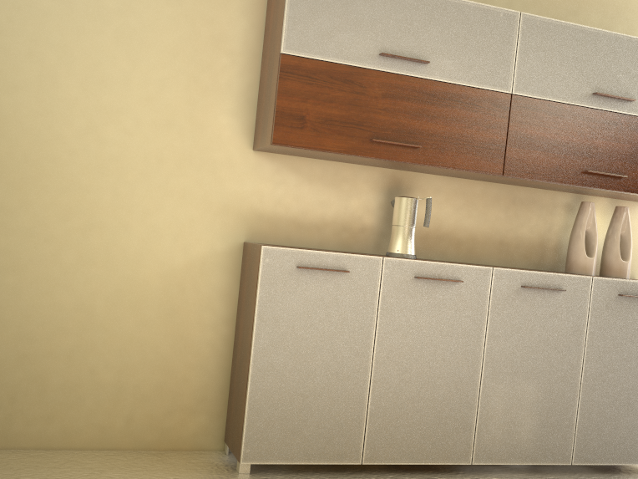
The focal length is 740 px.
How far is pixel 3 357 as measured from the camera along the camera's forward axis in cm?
321

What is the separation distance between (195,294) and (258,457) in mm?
804

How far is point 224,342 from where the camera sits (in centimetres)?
353

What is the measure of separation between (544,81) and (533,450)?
182cm

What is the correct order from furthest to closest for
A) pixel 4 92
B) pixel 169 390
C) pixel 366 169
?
pixel 366 169 → pixel 169 390 → pixel 4 92

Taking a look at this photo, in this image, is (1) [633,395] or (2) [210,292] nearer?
(2) [210,292]

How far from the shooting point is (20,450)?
3241 mm

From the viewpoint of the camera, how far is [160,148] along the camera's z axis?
340 centimetres

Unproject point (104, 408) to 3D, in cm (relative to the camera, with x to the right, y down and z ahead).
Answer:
(-98, 78, 336)

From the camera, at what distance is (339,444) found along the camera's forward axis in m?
3.38

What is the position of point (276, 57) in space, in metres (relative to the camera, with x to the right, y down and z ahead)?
(-0.19, -0.80, 3.27)

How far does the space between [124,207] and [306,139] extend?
0.89 meters

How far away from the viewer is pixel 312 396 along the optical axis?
10.9ft

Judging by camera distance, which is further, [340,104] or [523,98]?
[523,98]

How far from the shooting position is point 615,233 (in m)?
4.00

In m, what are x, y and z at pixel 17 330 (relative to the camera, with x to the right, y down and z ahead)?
(-1.33, 0.40, 3.22)

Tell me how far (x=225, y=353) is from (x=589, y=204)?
204 centimetres

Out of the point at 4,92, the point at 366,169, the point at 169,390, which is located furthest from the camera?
the point at 366,169

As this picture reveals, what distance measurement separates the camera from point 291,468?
11.2ft

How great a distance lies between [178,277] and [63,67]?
3.49 feet

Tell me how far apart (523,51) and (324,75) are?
1023mm

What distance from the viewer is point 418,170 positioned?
147 inches
